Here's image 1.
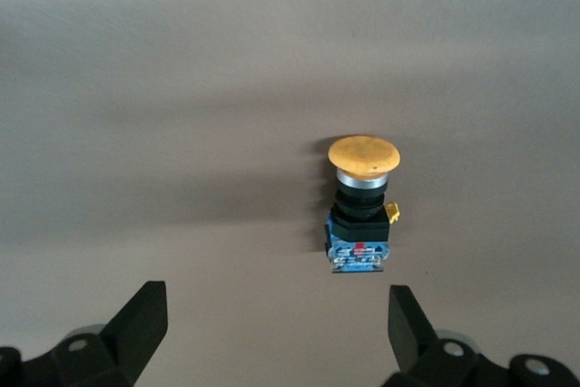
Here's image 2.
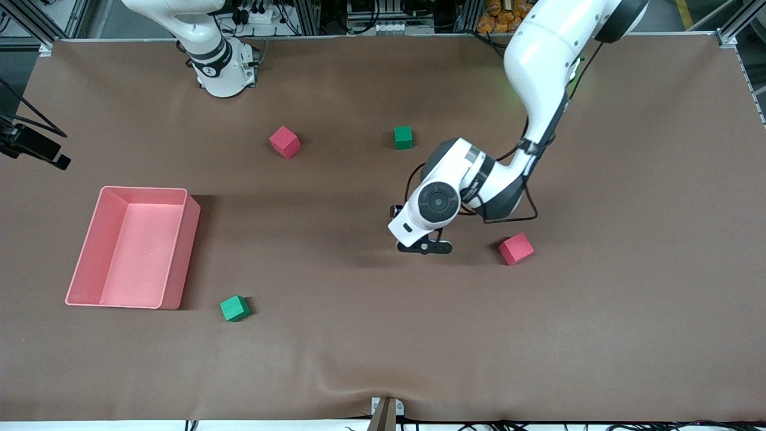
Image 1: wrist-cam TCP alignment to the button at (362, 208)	right 4.4 centimeters, then up 3.3 centimeters
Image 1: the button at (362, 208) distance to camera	20.8 centimeters
